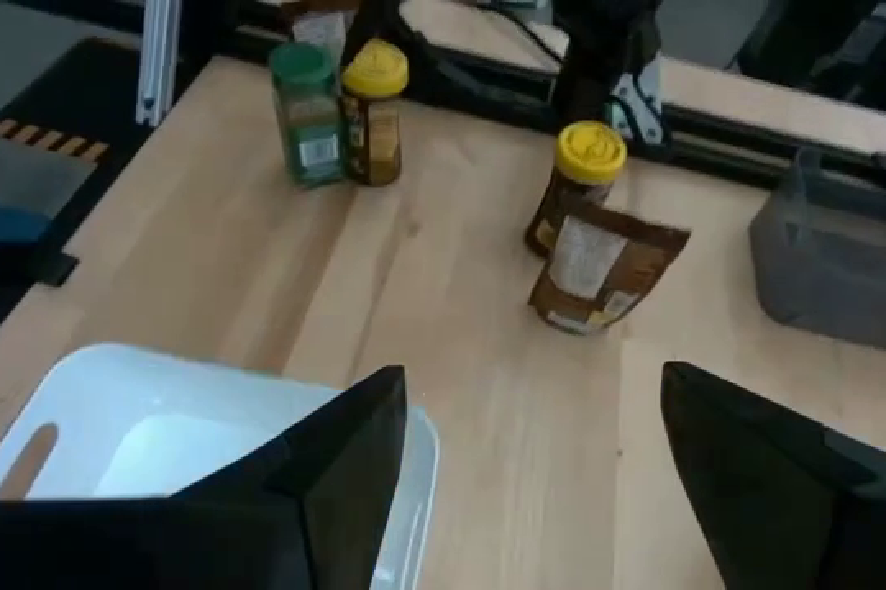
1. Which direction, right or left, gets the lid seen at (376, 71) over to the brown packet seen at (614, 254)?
Right
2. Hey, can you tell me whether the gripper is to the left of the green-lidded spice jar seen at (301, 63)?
No
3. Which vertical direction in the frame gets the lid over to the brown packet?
Down
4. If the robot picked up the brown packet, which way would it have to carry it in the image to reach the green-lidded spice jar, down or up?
Up
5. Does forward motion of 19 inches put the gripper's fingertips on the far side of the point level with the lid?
Yes
